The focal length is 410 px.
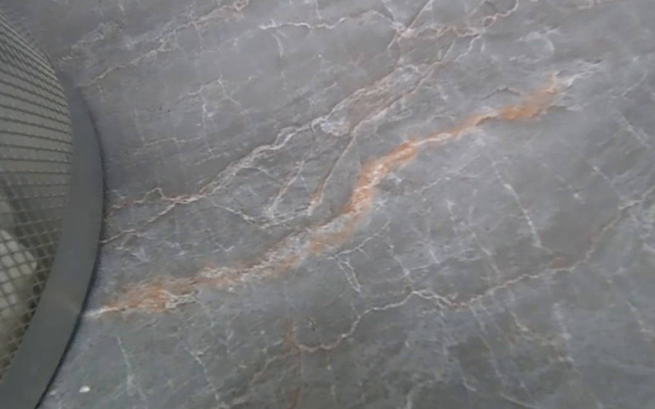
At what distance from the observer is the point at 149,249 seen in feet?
0.47

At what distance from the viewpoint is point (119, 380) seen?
0.407 feet

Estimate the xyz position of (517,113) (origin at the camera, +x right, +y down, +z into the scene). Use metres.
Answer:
(0.066, -0.029, 0.142)

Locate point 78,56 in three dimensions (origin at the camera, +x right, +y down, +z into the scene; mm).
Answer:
(-104, -57, 187)

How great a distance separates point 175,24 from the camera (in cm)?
18.7

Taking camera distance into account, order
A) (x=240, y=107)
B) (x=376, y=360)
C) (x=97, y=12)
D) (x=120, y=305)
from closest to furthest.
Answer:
(x=376, y=360), (x=120, y=305), (x=240, y=107), (x=97, y=12)

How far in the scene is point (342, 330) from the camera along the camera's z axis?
4.72 inches

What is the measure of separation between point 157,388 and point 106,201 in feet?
0.22

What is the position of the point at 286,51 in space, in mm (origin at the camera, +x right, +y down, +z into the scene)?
(-15, -55, 170)

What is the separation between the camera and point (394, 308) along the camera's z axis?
120mm

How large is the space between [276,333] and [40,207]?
0.246ft

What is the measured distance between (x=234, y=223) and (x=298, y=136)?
0.122 feet

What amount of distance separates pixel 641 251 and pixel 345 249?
88 mm

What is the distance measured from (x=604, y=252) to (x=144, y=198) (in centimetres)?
15.1

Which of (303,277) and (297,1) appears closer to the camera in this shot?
(303,277)

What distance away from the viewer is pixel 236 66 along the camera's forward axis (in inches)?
6.73

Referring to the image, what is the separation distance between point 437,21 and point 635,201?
0.09 metres

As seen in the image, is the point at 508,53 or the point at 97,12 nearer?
the point at 508,53

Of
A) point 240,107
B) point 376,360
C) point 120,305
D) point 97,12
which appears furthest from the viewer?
point 97,12

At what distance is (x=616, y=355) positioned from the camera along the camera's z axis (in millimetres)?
105

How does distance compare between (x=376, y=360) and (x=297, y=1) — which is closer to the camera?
(x=376, y=360)

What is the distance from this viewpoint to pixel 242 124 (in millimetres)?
158

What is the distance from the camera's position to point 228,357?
0.12m
